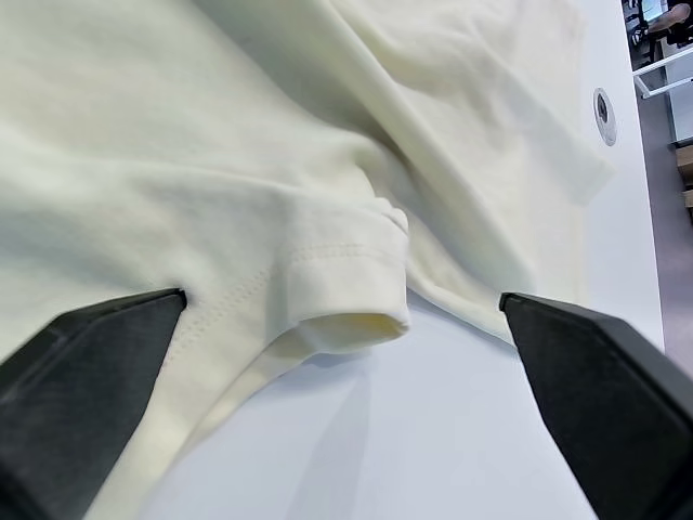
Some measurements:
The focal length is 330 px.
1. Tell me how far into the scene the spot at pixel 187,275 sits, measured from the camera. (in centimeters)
9.5
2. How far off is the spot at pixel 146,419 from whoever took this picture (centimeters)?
9.2
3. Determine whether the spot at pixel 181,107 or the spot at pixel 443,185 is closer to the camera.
spot at pixel 181,107
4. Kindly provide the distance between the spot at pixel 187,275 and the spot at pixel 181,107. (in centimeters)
5.5
